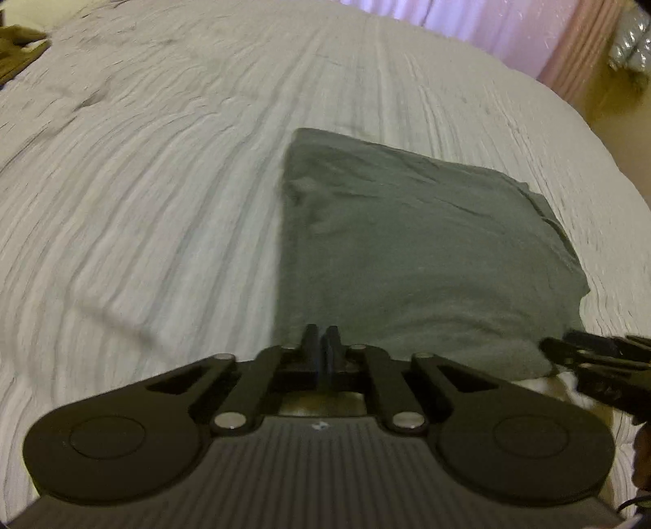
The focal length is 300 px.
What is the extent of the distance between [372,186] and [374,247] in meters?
0.062

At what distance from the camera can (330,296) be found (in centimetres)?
17.5

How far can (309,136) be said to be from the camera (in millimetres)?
261

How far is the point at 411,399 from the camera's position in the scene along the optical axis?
69 millimetres

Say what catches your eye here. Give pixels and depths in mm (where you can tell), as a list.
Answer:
- bed [143, 204]: 191 mm
- shirt [407, 252]: 200 mm
- brown garment [18, 51]

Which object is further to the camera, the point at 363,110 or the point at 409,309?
the point at 363,110

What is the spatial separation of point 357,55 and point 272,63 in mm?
191

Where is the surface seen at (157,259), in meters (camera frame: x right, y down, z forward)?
(-0.104, -0.006, 0.172)

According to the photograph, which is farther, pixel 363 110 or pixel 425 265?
pixel 363 110

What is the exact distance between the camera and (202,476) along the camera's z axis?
0.143ft

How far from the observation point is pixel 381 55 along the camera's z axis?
1.626ft

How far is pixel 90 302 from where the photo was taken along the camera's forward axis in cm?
14.5

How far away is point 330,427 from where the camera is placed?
60 millimetres

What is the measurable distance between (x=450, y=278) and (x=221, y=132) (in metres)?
0.234

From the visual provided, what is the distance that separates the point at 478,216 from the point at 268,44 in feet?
1.485

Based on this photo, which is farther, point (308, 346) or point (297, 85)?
point (297, 85)

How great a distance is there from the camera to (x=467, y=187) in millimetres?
266

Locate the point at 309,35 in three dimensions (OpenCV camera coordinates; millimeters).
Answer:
(-29, -480, 487)
